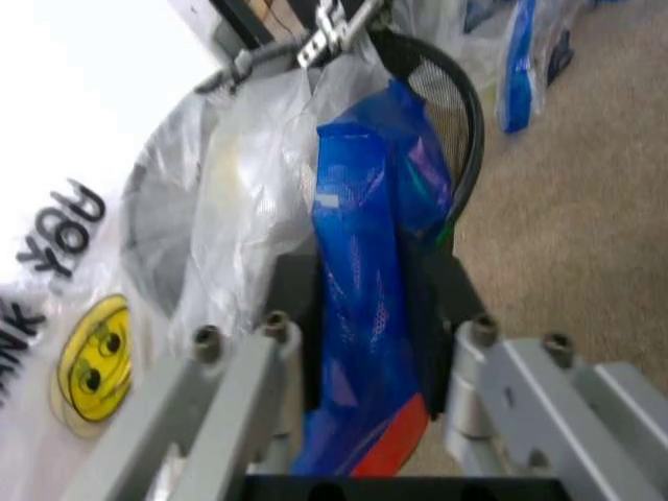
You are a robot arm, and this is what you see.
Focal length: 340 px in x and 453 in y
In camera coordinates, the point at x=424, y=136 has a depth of 15.7 cm.
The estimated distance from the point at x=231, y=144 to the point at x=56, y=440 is 30.1 cm.
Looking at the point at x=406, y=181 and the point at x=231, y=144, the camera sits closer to the point at x=406, y=181.
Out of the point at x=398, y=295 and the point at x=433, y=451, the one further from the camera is the point at x=433, y=451.
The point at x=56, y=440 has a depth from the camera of 31.2 cm.
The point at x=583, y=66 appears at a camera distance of 54.3 cm.
